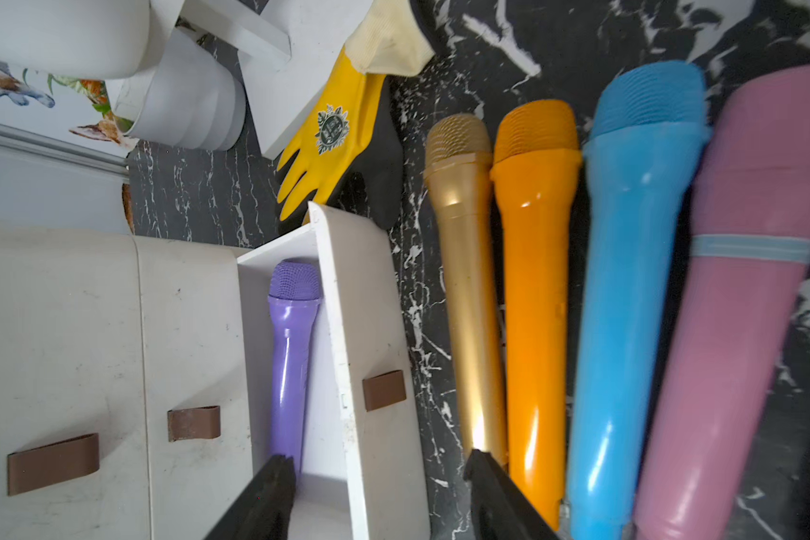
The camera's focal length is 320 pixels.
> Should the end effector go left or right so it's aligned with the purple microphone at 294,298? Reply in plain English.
Left, I think.
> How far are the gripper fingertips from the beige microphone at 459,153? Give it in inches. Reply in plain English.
It measures 6.8 inches.
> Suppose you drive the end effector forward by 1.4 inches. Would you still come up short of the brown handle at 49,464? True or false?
True.
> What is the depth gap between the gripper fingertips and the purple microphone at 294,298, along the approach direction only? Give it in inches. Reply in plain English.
I'd say 7.6 inches.
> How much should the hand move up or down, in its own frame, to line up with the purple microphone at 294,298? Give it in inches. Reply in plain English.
The TCP, moving up or down in gripper coordinates to center on the purple microphone at 294,298, needs to go 2.0 inches down.
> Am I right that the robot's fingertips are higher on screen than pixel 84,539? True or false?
True.
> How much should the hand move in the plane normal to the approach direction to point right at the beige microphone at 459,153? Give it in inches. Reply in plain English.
Aligning the claw with the beige microphone at 459,153 in the end effector's frame takes 1.9 inches to the right and 2.7 inches up.
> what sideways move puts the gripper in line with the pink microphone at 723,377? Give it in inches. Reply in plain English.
For the pink microphone at 723,377: 5.9 inches to the right.
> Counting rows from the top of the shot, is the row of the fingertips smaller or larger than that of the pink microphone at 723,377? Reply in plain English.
The row number is larger for the fingertips.
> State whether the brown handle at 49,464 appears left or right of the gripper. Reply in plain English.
left
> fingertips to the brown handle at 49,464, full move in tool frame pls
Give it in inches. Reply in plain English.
The fingertips will meet the brown handle at 49,464 after a gripper-frame move of 7.5 inches to the left, 3.0 inches down and 2.2 inches forward.
